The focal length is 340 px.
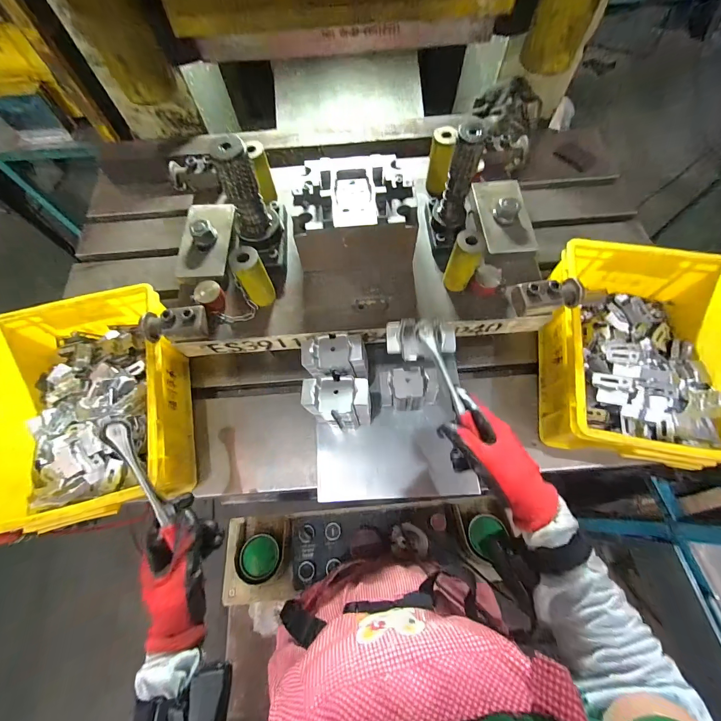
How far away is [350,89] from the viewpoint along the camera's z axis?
1.036m

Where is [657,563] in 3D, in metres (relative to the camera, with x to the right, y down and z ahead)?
(0.727, 0.497, 0.825)

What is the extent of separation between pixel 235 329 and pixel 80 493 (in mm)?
333

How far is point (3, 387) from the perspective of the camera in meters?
0.530

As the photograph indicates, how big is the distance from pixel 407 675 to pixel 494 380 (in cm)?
48.3

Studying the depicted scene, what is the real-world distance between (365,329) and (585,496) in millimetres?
1409

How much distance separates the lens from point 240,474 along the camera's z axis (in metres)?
0.573

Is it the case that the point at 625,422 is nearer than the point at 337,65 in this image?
Yes

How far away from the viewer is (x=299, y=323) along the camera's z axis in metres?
0.519

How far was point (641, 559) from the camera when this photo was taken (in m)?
0.881

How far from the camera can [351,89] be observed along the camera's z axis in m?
1.037

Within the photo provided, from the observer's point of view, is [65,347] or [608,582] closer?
[608,582]

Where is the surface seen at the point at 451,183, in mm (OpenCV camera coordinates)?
(132, -257, 490)

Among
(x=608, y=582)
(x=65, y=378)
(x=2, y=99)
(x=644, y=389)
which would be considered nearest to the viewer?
(x=608, y=582)

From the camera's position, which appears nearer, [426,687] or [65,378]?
[426,687]

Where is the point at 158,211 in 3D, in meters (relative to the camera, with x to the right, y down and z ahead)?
(-0.508, -0.375, 0.849)

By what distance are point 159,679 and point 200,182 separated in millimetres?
711

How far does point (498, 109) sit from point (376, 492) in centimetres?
84.8

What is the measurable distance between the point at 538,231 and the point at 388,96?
0.660 meters

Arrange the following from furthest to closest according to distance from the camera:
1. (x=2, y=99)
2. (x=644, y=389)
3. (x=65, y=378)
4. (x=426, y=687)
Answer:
(x=2, y=99)
(x=65, y=378)
(x=644, y=389)
(x=426, y=687)

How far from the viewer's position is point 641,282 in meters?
0.633

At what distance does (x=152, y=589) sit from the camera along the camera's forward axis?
0.354 metres

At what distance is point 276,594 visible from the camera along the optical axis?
61.7 cm
